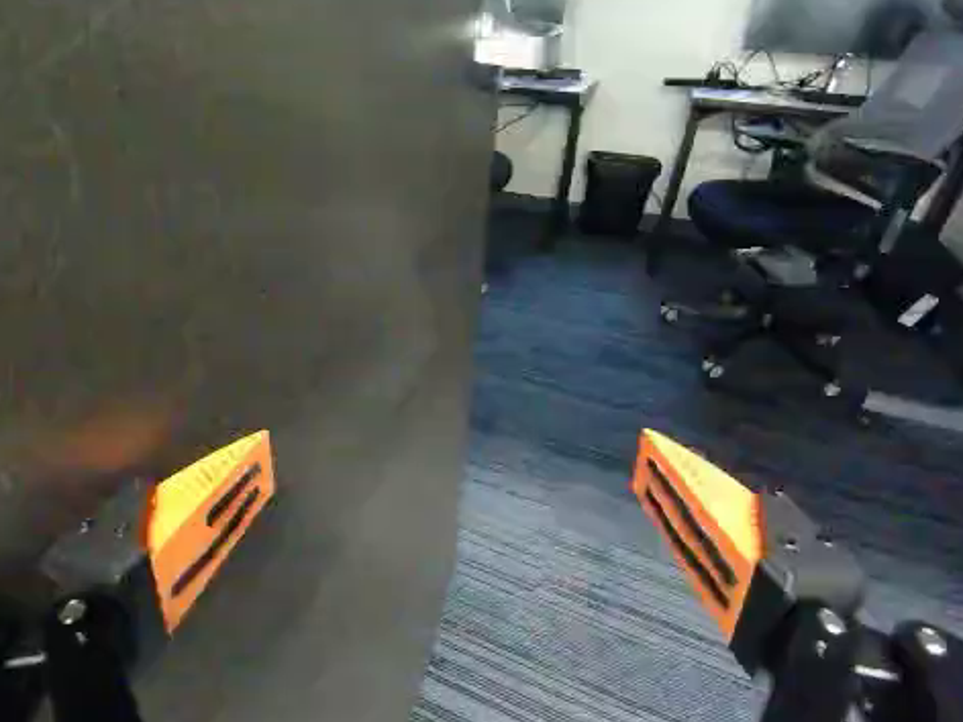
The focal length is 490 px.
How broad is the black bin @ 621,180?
31.7 cm, roughly.

